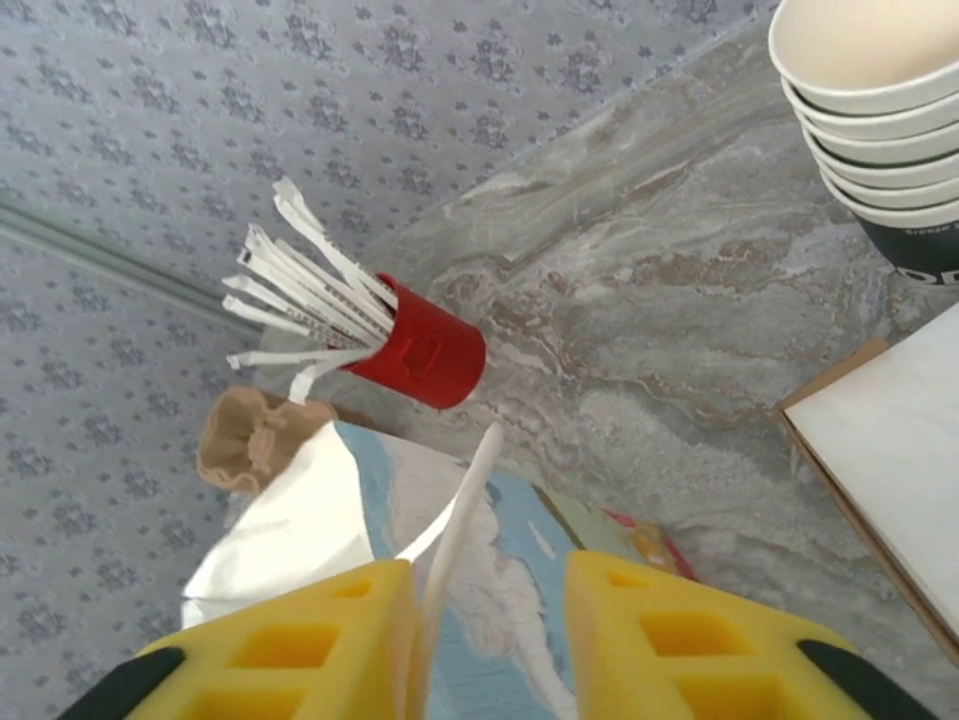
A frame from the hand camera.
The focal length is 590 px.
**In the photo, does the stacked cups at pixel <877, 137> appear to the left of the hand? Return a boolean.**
False

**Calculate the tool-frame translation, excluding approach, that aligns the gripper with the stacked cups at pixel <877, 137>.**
Move the gripper 15.2 cm right and 5.5 cm up.

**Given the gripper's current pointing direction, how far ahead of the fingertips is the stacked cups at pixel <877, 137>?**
16.8 cm ahead.

